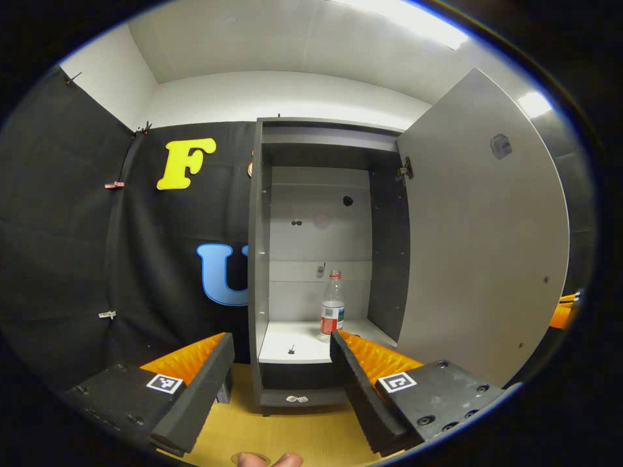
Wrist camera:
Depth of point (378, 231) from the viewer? Roughly 26.9 inches.
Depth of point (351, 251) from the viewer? Roughly 28.6 inches.
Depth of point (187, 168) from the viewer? Roughly 32.1 inches.
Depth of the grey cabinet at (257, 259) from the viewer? Roughly 16.5 inches.
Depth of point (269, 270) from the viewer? Roughly 26.4 inches.
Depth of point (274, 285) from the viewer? Roughly 26.4 inches.
